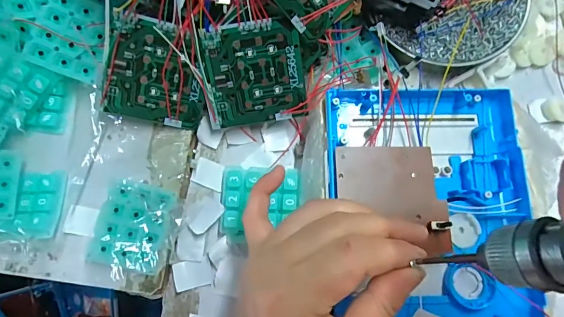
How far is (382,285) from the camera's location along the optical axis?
0.588 ft

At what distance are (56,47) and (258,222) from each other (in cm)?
19.5

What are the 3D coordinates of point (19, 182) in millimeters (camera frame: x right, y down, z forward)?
(-189, 17, 266)

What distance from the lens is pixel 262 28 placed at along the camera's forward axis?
0.832 feet

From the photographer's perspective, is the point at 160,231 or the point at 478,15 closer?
the point at 160,231

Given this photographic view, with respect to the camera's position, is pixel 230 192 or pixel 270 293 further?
pixel 230 192

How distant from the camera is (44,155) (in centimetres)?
27.9

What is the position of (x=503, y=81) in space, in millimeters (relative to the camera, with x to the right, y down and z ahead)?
(188, -65, 314)

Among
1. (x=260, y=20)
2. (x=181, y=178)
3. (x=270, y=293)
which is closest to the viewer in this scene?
(x=270, y=293)

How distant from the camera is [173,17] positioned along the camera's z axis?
248 millimetres

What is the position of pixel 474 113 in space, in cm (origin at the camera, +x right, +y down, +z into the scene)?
(14.1, -3.3, 27.3)

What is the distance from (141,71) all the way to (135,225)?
10.9 cm

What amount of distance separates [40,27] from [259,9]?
0.158 metres

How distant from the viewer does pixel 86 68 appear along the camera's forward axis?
27.7cm

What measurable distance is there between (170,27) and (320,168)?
5.52 inches

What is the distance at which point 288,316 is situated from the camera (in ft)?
0.531

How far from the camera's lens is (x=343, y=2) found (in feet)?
0.849

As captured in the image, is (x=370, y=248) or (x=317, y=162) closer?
(x=370, y=248)

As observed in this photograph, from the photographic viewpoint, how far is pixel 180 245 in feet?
0.915

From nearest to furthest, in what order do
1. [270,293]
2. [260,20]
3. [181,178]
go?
[270,293]
[260,20]
[181,178]

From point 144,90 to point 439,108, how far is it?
21.7cm

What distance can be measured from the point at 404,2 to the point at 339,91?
0.082 m

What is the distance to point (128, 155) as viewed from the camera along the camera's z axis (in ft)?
0.927
